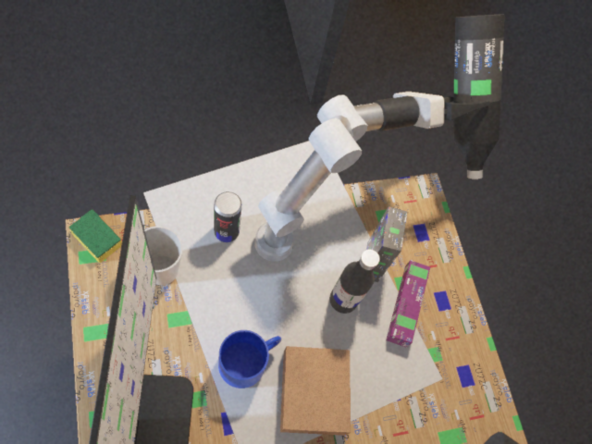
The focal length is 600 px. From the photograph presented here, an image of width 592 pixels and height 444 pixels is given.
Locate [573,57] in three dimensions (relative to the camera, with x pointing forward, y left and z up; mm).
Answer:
(2606, -1198, 708)

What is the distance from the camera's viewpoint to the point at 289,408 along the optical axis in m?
1.081

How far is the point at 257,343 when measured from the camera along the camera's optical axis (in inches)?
44.50

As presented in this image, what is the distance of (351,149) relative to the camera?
96.0 cm

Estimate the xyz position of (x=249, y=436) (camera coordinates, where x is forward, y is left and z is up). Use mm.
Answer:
(1098, 85, -389)

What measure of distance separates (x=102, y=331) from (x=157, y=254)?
0.180 m

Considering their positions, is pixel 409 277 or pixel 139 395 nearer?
pixel 139 395

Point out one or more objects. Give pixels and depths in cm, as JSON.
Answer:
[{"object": "cup", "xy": [165, 252], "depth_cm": 120.5}, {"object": "sponge", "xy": [95, 236], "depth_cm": 118.7}, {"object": "box", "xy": [408, 304], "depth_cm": 120.0}]

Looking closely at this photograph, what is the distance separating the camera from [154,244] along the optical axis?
117.0 centimetres

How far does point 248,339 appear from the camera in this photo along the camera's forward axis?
113.9cm

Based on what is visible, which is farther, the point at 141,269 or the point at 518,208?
the point at 518,208

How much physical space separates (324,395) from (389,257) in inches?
11.01

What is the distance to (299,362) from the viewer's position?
1.117 meters

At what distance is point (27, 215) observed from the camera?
2006 mm

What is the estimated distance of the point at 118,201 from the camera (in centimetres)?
206.8

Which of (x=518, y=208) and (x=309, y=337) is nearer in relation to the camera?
(x=309, y=337)

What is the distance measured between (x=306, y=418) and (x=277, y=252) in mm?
324

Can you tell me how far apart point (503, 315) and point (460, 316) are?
910 mm
